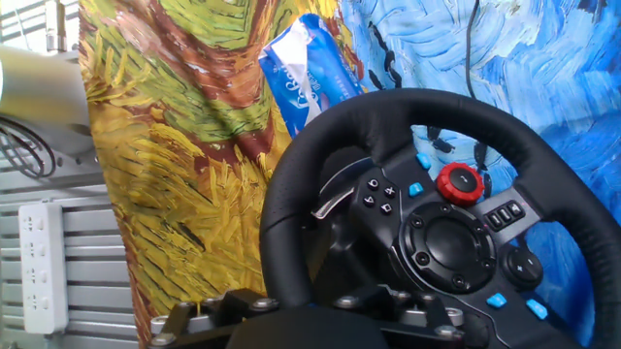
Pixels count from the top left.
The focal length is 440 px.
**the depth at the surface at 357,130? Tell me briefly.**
The surface at 357,130 is at a depth of 32.2cm.

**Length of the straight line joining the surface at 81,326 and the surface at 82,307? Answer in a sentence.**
The estimated distance from the surface at 82,307 to the surface at 81,326 is 2.8cm.

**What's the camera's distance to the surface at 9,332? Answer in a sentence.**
From the viewpoint of this photo, the surface at 9,332 is 71.7cm away.

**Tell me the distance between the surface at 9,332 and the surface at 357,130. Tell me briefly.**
Straight-line distance, the surface at 9,332 to the surface at 357,130: 72.4cm.

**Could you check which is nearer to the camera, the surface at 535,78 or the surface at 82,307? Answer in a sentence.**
In the depth comparison of the surface at 535,78 and the surface at 82,307, the closer one is the surface at 535,78.

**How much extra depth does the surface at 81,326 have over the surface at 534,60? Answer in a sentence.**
Taking the surface at 534,60 as the reference, the surface at 81,326 is farther away by 24.5cm.

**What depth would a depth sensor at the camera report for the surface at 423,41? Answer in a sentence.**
From the viewpoint of this photo, the surface at 423,41 is 47.1cm away.

